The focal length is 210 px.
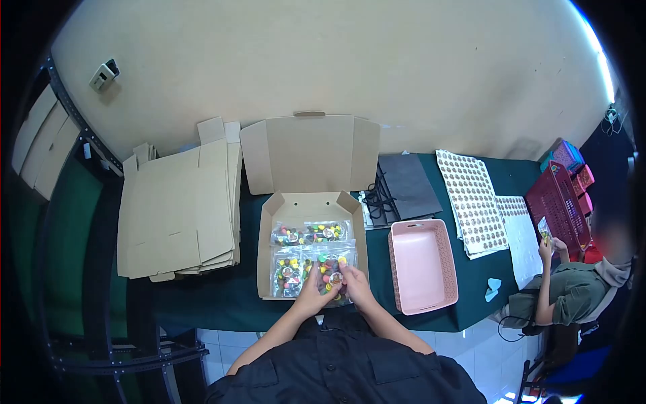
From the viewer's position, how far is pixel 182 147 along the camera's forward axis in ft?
2.10

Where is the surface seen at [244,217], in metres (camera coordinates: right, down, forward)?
(-0.310, 0.047, 0.736)

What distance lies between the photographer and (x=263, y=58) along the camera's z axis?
452 millimetres

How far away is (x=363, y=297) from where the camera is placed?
40.7cm

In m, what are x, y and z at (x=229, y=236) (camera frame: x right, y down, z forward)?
(-0.238, 0.076, 0.462)

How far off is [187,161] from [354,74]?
1.937 feet

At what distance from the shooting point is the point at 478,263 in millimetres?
657

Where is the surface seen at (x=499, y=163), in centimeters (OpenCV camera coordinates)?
(113.3, -27.5, 97.2)

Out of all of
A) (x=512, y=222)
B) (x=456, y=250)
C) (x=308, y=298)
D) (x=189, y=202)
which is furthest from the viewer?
(x=512, y=222)

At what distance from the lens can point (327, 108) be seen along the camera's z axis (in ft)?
2.04

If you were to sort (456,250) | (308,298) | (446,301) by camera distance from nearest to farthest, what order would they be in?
(308,298) → (446,301) → (456,250)

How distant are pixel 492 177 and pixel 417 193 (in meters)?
0.60

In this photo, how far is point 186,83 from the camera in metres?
0.46

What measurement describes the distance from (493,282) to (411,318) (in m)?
0.41

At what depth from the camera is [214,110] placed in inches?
21.84

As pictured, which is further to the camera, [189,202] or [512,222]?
[512,222]

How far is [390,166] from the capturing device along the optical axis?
2.702ft

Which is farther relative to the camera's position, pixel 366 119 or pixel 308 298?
pixel 366 119

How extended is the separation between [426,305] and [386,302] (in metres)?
0.15

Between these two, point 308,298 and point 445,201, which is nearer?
point 308,298

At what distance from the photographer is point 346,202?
77.0cm

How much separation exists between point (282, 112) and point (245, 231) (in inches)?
17.67

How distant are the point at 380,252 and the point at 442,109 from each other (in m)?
0.61
